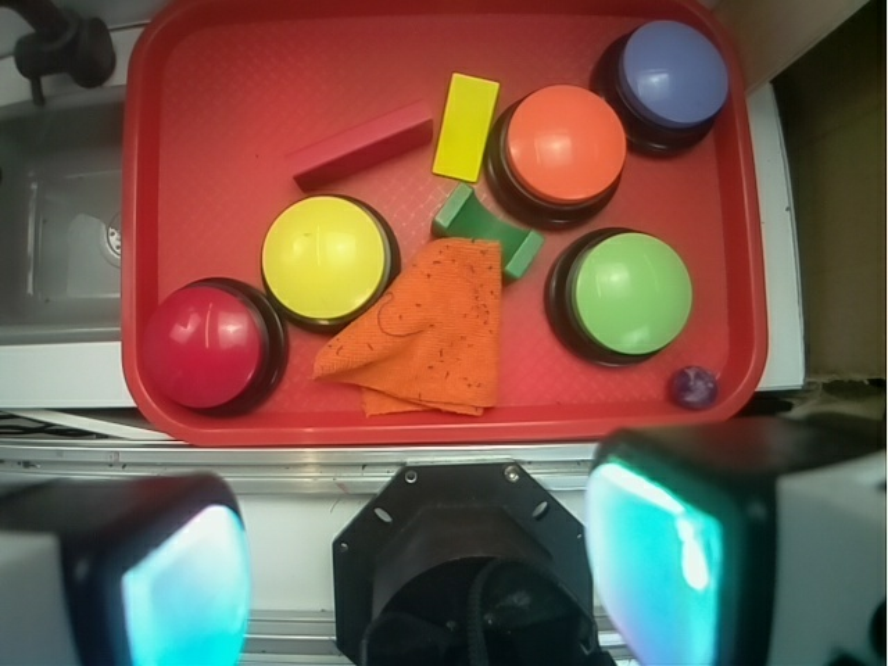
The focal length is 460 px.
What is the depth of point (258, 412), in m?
0.285
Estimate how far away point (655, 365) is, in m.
0.294
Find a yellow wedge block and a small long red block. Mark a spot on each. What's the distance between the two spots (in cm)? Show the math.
Yellow wedge block: at (464, 125), depth ≈ 28.0 cm
Small long red block: at (362, 146), depth ≈ 26.5 cm
Offset in the image plane ≈ 6.4 cm
Depth offset = 28.0 - 26.5 = 1.5 cm
Distance = √(offset in the image plane² + depth offset²) = √(6.4² + 1.5²) = 6.6 cm
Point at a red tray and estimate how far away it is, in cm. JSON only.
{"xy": [181, 125], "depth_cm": 29.0}
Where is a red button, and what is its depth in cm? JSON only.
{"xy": [210, 346], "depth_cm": 25.5}
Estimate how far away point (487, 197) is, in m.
0.292
